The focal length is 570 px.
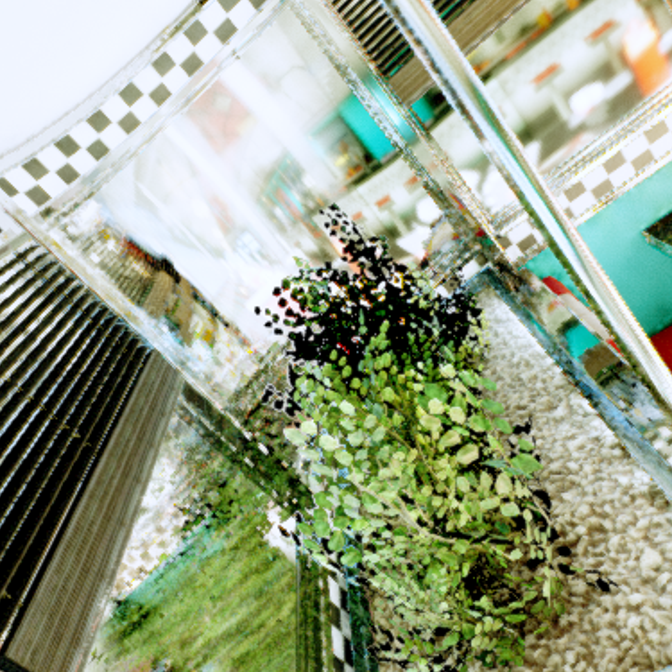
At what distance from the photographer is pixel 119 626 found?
1003 millimetres

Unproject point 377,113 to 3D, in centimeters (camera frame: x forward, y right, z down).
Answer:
(229, 14, -85)

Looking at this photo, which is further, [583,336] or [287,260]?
[287,260]

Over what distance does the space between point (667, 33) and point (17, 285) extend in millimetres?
2385

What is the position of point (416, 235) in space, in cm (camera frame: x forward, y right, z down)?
(253, 32, -42)

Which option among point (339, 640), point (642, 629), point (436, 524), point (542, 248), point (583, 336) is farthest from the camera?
point (542, 248)

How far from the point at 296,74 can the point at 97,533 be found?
1.86 metres

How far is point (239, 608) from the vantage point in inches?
51.8

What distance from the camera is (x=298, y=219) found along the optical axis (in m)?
2.35

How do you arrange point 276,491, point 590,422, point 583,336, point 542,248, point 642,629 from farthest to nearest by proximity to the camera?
1. point 542,248
2. point 583,336
3. point 276,491
4. point 590,422
5. point 642,629

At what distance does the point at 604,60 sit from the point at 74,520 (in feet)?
7.84

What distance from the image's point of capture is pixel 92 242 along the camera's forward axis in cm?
175

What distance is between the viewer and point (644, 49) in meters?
2.31

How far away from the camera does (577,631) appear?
4.05 feet

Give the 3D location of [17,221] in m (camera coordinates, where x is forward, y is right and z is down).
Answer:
(1.38, -0.81, -0.29)

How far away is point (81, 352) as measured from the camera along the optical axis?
131cm

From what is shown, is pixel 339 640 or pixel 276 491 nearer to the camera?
pixel 339 640

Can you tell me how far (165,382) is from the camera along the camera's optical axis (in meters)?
1.47

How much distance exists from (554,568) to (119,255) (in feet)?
4.97

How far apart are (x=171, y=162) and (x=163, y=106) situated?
0.19 m

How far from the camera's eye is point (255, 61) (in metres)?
2.18

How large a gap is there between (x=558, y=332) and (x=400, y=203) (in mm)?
824

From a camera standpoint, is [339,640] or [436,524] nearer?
[436,524]
